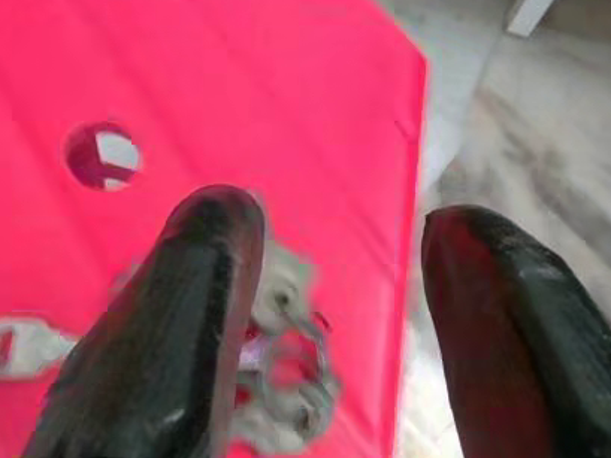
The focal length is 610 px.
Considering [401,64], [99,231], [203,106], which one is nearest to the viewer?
[99,231]

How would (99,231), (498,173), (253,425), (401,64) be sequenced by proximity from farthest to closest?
(498,173) → (401,64) → (99,231) → (253,425)

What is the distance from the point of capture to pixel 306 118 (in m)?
0.266

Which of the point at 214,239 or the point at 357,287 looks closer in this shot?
the point at 214,239

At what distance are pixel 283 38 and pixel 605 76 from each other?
2.678ft

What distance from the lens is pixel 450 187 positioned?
80.2cm

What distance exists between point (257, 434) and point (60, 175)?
126mm

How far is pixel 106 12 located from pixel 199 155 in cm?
9.0

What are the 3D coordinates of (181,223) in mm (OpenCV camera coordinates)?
(-16, -1, 78)

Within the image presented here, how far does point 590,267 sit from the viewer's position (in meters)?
0.787

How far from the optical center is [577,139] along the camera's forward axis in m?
0.867

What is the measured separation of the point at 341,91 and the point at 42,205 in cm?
13.8

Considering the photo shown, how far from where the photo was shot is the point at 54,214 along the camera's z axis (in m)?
0.228

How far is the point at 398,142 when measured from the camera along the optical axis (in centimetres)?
26.9

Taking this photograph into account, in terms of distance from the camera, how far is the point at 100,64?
0.261m

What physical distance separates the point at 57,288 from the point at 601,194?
799 millimetres

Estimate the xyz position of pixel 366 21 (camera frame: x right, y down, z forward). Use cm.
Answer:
(3.1, -10.6, 29.9)

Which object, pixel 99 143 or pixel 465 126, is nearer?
pixel 99 143

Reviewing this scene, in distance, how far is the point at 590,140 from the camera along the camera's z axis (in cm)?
87.1

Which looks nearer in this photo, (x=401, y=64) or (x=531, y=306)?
(x=531, y=306)

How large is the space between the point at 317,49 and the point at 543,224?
607 millimetres

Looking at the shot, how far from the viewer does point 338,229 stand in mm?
244

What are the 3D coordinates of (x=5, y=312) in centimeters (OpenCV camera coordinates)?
(-10.5, 2.9, 21.0)
